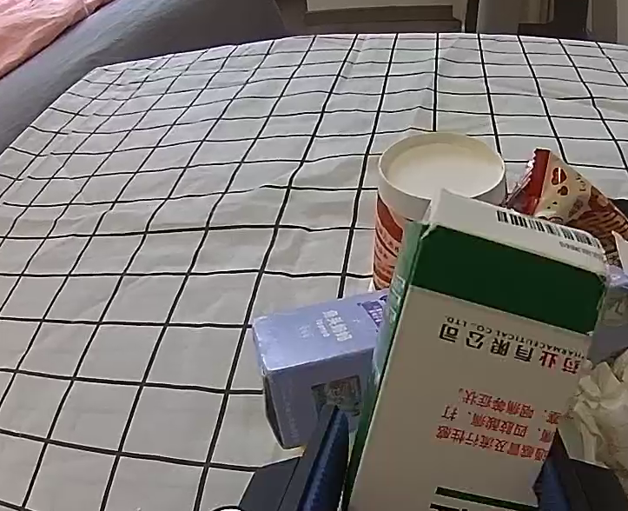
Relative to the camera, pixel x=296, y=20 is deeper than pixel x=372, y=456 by 193cm.
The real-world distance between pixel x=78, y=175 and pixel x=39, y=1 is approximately 62cm.
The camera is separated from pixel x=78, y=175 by 43cm.
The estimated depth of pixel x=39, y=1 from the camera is 80cm.
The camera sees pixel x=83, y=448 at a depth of 23cm.
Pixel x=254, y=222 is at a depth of 33cm.
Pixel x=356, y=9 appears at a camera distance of 196cm.
